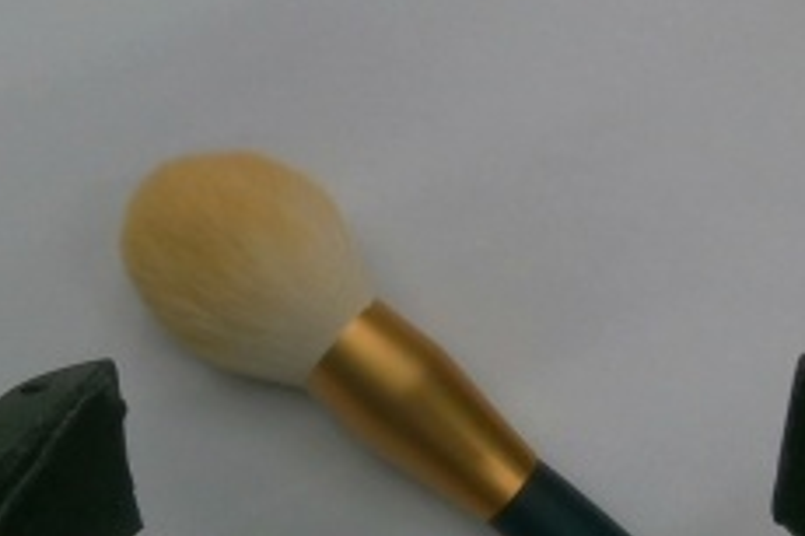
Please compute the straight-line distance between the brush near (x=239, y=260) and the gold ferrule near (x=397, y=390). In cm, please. It comes to 3.9 cm.
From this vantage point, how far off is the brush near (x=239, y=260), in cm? I'd say 14.3 cm.
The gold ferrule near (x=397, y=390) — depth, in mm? Estimated at 145 mm.
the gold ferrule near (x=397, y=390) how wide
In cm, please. 2.3 cm or so.
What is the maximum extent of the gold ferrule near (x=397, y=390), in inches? About 1.8 in.
